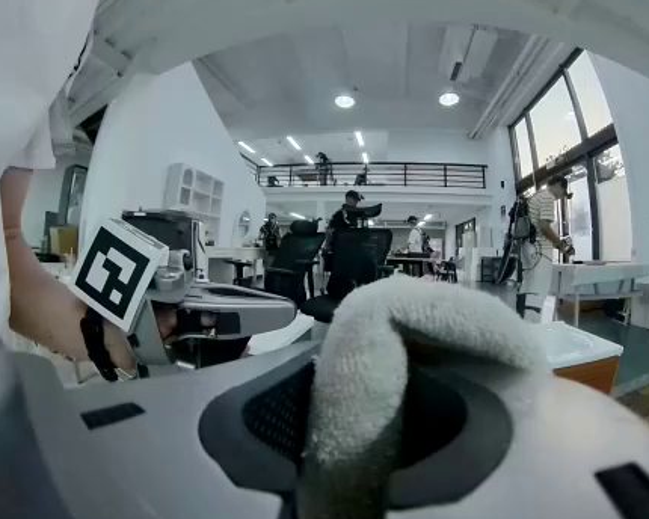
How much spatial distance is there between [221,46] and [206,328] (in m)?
2.76

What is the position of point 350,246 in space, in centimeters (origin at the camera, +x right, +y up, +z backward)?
(25.0, 11.9, -215.8)

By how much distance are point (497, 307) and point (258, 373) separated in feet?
0.29

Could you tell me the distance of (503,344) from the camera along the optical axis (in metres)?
0.07

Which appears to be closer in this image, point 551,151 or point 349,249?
point 349,249

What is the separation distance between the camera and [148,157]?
8.120ft

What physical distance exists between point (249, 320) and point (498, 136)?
7531 millimetres

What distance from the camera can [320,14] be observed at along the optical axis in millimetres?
1305

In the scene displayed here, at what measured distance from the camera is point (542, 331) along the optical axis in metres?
0.79

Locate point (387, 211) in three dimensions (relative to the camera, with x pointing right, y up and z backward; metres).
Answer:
(1.844, 1.388, -6.435)

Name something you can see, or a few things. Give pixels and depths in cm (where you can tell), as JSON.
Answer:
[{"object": "cabinet", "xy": [581, 365]}, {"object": "cloth", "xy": [390, 358], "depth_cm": 7.9}]

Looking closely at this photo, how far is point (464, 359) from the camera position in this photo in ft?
0.24

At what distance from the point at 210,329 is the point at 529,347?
233 millimetres

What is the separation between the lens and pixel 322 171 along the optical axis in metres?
6.49

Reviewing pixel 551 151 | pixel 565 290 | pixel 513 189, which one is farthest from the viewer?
pixel 513 189

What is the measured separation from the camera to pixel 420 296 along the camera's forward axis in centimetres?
8.2

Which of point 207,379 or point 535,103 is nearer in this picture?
point 207,379

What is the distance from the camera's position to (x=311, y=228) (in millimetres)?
2291
